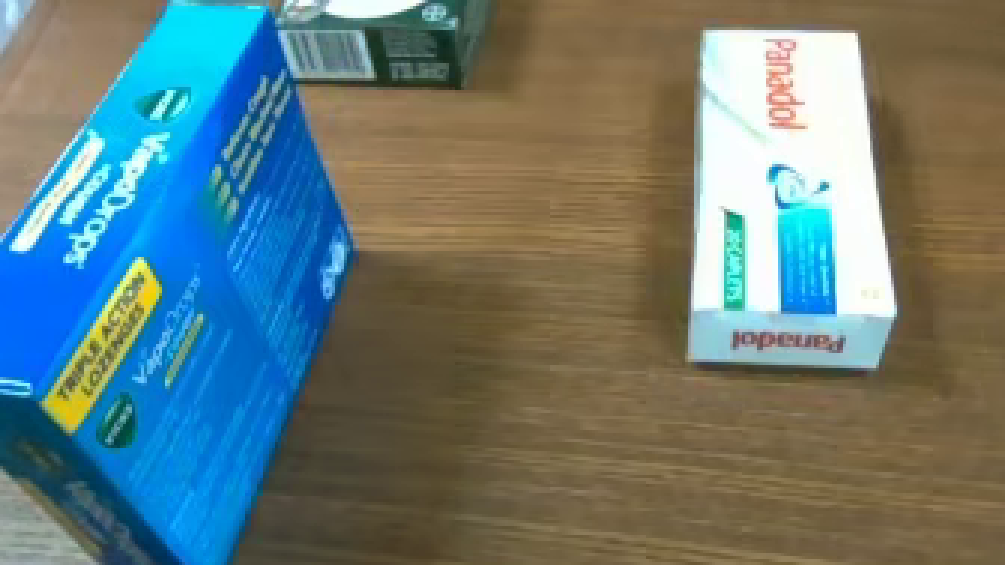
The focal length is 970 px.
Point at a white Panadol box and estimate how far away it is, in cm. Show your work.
Position in the image: (797, 306)
Opposite edges: (697, 194), (876, 201)
Span in pixels = sqrt((876 - 697)**2 + (201 - 194)**2) = 179 px
True span ~ 4.8 cm
Distance = focal length * true span / span in pixels = 970 * 4.8 / 179 = 26.0 cm
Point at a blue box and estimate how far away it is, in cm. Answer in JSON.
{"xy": [112, 363], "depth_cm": 17.5}
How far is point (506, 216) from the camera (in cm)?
29.5
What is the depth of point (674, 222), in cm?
29.3
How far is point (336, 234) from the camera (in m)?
0.271
